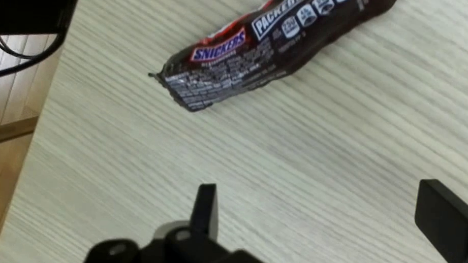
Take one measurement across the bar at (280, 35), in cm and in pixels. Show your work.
Real size ≈ 3.6 cm
Edges: (263, 5), (300, 68)
Size in pixels = √((300 − 263)² + (68 − 5)²) = 73 px
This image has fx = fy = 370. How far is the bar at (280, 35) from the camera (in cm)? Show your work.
Depth = focal length × real size ÷ size in pixels = 370 × 3.6 ÷ 73 = 18.2 cm
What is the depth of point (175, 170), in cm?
24.1
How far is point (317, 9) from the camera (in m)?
0.160
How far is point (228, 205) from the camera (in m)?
0.239
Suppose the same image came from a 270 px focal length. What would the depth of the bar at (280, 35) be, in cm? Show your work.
Depth = focal length × real size ÷ size in pixels = 270 × 3.6 ÷ 73 = 13.3 cm
